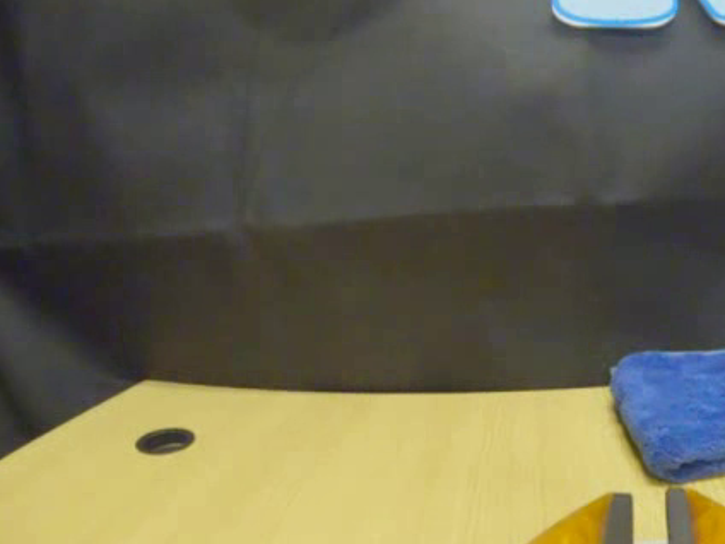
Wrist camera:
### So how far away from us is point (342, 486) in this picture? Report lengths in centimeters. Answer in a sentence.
From where the picture was taken, point (342, 486) is about 36.9 centimeters away.

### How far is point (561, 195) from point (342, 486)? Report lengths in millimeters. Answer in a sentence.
Taking depth into account, point (561, 195) and point (342, 486) are 335 millimeters apart.

